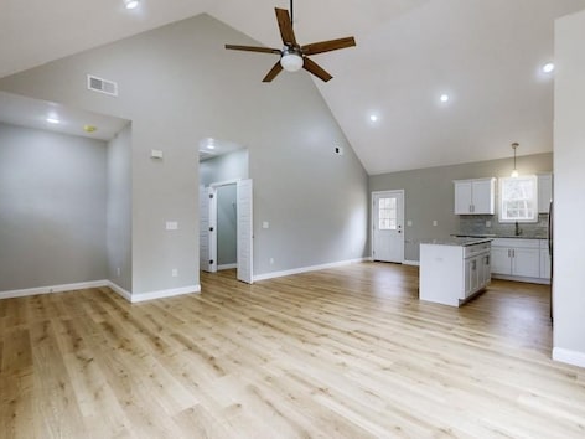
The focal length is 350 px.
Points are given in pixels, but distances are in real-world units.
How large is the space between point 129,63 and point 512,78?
236 inches

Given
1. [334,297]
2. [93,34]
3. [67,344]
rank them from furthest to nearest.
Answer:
[334,297], [93,34], [67,344]

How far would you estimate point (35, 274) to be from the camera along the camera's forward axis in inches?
223

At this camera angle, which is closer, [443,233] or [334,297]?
[334,297]

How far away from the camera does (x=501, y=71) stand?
5.51 meters

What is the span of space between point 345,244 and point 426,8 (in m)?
5.38

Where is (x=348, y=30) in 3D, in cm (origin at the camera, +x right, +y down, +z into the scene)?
(96, -319, 578)

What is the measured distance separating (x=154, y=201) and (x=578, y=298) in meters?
5.25

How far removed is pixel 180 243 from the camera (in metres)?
5.59

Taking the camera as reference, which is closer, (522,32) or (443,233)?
(522,32)

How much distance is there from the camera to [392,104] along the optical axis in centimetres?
717

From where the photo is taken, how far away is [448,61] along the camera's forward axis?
18.9ft

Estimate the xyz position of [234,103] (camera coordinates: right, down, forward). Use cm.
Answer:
(-102, -208, 627)

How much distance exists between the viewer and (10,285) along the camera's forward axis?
18.0ft

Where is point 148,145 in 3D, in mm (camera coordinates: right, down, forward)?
(-2131, -1096, 5260)

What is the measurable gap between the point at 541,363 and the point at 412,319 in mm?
1438

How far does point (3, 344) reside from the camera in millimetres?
3639

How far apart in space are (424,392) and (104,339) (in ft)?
10.4

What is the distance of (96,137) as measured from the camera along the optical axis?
19.9 ft

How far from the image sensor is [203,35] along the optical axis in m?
5.75

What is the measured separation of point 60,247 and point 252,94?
4181mm

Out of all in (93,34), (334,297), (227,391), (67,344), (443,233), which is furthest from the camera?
(443,233)

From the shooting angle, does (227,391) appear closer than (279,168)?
Yes
